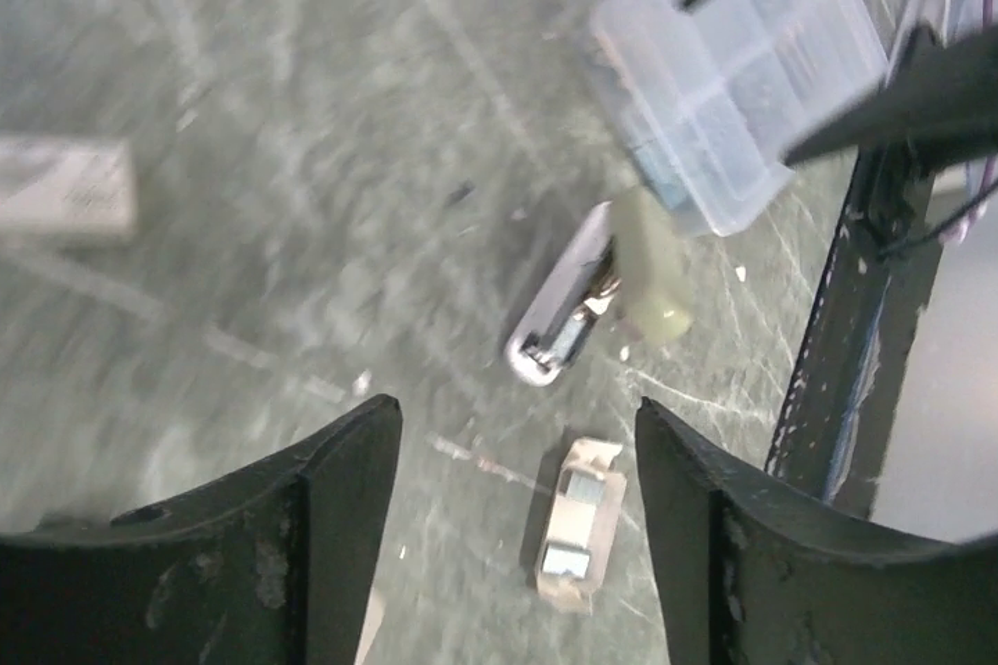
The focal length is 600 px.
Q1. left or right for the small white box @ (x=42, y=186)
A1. left

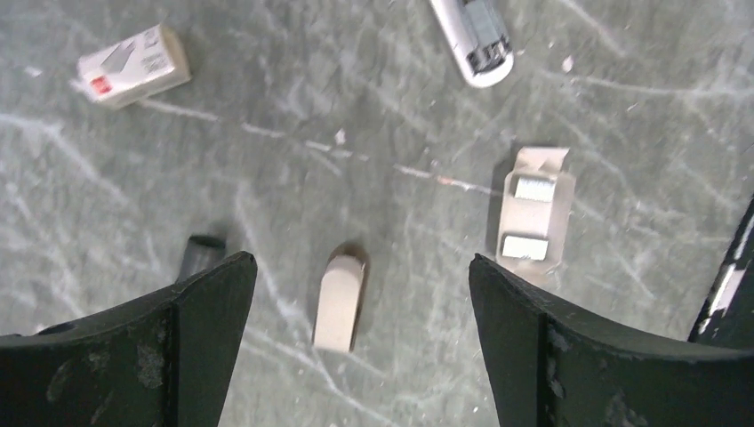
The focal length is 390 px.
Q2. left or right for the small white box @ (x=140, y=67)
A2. left

